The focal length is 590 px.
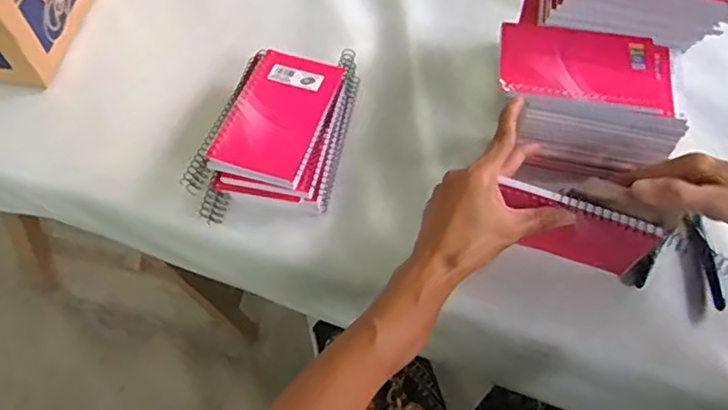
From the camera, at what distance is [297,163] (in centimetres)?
50.5

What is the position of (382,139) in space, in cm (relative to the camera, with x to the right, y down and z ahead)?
(1.8, -6.5, 57.5)

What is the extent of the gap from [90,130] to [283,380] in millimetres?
913

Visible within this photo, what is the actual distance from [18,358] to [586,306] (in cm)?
124.7

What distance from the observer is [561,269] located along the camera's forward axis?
0.505 m

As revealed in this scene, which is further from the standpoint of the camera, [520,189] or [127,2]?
[127,2]

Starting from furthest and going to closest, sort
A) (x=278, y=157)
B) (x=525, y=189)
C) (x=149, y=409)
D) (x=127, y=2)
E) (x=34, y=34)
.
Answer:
(x=149, y=409), (x=127, y=2), (x=34, y=34), (x=278, y=157), (x=525, y=189)

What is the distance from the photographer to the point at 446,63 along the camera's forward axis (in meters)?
0.598

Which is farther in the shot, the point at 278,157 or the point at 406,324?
the point at 278,157

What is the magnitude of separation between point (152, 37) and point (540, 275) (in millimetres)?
483

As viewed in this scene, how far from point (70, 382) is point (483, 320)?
1.142 m

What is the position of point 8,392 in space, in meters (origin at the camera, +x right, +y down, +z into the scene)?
(-0.753, 0.397, 1.240)

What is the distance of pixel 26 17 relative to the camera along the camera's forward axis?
21.27 inches

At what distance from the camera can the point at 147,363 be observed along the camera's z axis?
134.8cm

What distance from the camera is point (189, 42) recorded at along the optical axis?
659 millimetres

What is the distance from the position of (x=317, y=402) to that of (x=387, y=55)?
0.384 metres

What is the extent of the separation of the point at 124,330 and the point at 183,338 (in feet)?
0.441

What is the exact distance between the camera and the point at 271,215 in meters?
0.528

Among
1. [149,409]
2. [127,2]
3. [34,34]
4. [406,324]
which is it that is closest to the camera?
[406,324]

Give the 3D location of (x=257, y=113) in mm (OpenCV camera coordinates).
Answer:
(-95, -81, 522)

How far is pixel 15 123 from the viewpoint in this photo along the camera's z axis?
56.6 centimetres

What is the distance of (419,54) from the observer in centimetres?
61.7
